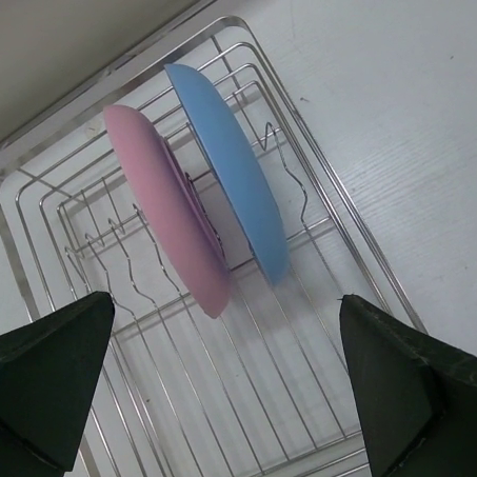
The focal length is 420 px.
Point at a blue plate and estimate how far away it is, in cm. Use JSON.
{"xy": [223, 141], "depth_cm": 25.6}
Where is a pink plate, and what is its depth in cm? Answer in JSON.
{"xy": [165, 195], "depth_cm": 27.1}
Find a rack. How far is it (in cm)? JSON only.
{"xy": [229, 411], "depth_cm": 43.9}
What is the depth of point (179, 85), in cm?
27.1
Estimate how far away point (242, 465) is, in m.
0.430
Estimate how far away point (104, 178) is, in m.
0.501
